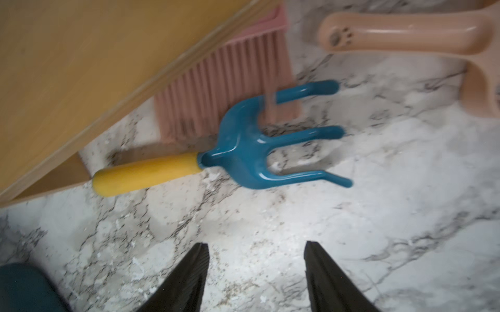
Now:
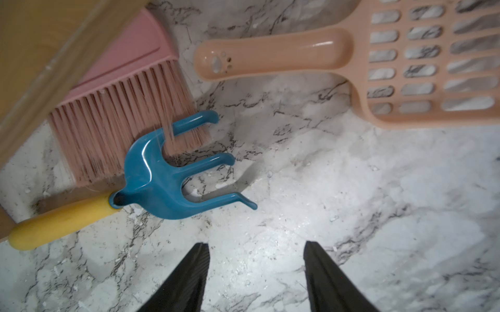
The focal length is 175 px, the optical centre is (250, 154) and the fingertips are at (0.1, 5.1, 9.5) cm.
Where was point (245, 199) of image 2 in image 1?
[336, 176]
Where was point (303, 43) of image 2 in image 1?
[437, 25]
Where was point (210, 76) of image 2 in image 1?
[327, 48]
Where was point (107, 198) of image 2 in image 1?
[195, 156]
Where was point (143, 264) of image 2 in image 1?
[206, 230]
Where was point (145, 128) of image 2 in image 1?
[243, 94]
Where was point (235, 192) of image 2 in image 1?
[320, 170]
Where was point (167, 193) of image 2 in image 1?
[253, 160]
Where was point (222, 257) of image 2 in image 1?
[290, 234]
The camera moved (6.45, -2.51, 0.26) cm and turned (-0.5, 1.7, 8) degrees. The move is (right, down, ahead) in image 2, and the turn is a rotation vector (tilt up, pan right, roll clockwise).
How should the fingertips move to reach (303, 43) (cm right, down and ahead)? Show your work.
Match in image 1: (437, 25)
Lens distortion: small
Corrected for the turn = (437, 25) rotated by (0.5, -1.7, -8) degrees = (408, 2)
Shift in x = 408 - 303 = 105 px
Pixels from centre = 408 - 250 = 158 px
Depth = (focal length * move right - pixels from centre * move ahead) / shift = (175 * 6.45 - 158 * 0.26) / 105 = (1128.75 - 41.08) / 105 = 1087.67 / 105 = 10.4 cm
Right of the camera ~ 3.1 cm
Down from the camera ~ -6.2 cm
From the fingertips = (right, down, depth) - fingertips = (3.1, -6.2, 10.4) - (0.1, 5.1, 9.5) = (3.0, -11.3, 0.9) cm
Between the fingers? no
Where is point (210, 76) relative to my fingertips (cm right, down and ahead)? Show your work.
Match in image 1: (327, 48)
Lens distortion: small
Corrected for the turn = (327, 48) rotated by (0.5, -1.7, -8) degrees = (306, 38)
Shift in x = 306 - 210 = 96 px
Pixels from centre = 306 - 250 = 56 px
Depth = (focal length * move right - pixels from centre * move ahead) / shift = (175 * 6.45 - 56 * 0.26) / 96 = (1128.75 - 14.56) / 96 = 1114.19 / 96 = 11.6 cm
Right of the camera ~ -2.7 cm
Down from the camera ~ -4.9 cm
From the fingertips = (right, down, depth) - fingertips = (-2.7, -4.9, 11.6) - (0.1, 5.1, 9.5) = (-2.8, -10.0, 2.1) cm
Between the fingers? no
